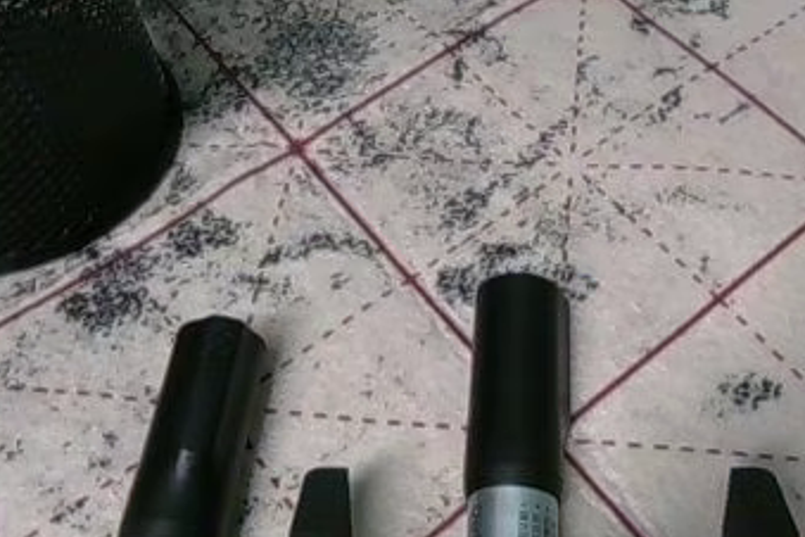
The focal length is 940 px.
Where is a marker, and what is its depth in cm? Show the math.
Position in the image: (518, 378)
Endpoints: (467, 480), (562, 483)
Apparent size = √((562 - 467)² + (483 - 480)²) = 95 px
Actual size ≈ 1.8 cm
Depth = focal length × actual size / apparent size = 940 × 1.8 / 95 = 17.8 cm
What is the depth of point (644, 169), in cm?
23.4
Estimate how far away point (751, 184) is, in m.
0.231
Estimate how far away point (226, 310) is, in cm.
21.4
